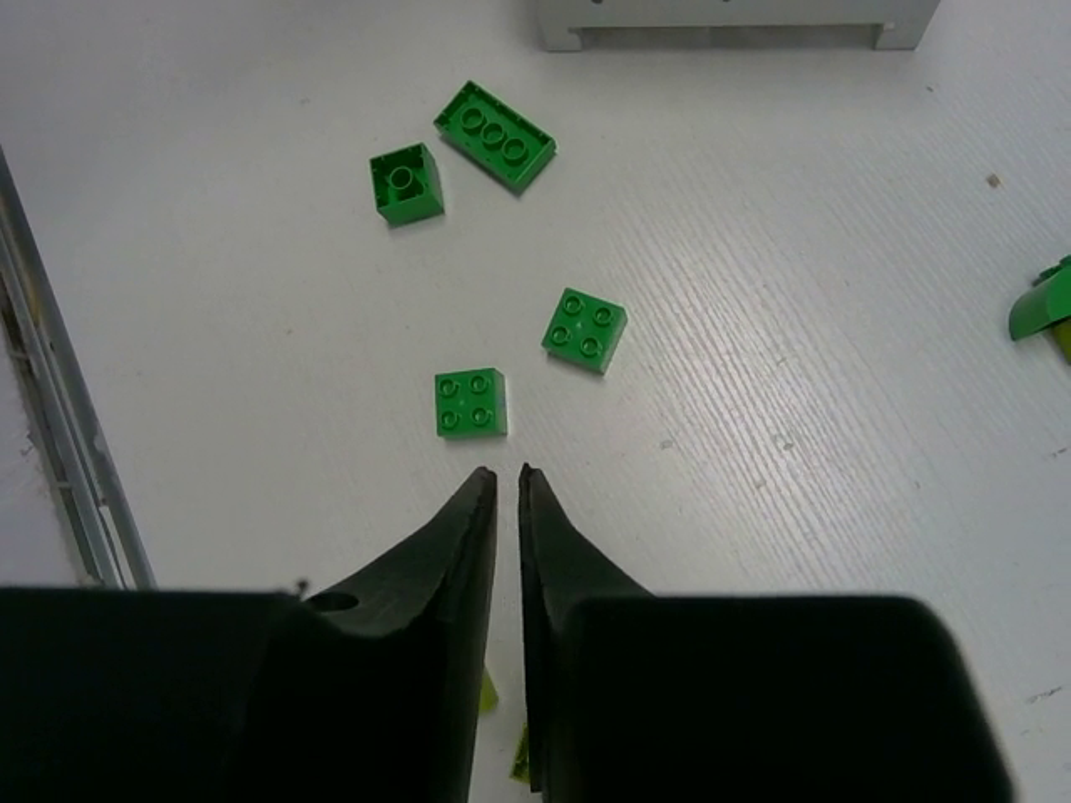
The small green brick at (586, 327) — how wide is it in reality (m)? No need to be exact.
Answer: roughly 0.03 metres
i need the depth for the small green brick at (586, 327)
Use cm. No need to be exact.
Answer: roughly 32 centimetres
